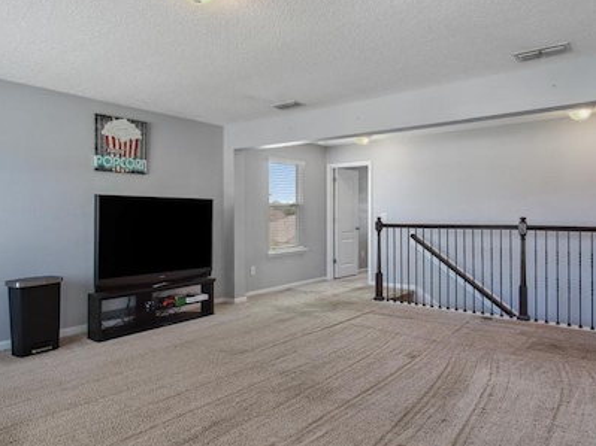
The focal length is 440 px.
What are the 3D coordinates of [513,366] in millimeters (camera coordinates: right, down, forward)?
(1737, 1153, 3714)

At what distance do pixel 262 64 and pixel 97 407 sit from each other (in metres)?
2.80

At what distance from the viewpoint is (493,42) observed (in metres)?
3.19

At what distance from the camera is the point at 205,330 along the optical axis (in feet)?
15.5

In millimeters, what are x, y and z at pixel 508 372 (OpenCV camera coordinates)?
(1638, 1157, 3578)

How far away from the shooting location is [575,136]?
5857 millimetres

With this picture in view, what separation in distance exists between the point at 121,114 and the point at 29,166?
116cm

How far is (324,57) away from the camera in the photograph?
3442mm

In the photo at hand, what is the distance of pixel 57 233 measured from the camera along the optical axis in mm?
4385

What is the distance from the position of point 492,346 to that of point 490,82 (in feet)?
7.96

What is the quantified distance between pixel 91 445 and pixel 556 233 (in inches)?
232

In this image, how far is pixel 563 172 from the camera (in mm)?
5965

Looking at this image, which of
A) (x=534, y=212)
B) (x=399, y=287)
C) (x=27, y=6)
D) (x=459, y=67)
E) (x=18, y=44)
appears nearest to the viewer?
(x=27, y=6)

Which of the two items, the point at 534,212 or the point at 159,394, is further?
the point at 534,212

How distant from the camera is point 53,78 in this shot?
153 inches

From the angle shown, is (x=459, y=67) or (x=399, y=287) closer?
(x=459, y=67)

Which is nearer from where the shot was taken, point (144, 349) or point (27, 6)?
point (27, 6)

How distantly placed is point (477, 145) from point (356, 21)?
446 cm

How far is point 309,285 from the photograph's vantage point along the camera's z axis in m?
7.43

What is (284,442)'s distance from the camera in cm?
248

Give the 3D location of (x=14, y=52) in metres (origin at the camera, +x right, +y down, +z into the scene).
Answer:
(-2.17, -1.30, 3.25)

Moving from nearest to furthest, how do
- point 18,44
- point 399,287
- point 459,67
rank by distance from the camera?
point 18,44 → point 459,67 → point 399,287

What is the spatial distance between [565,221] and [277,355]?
4.42 meters
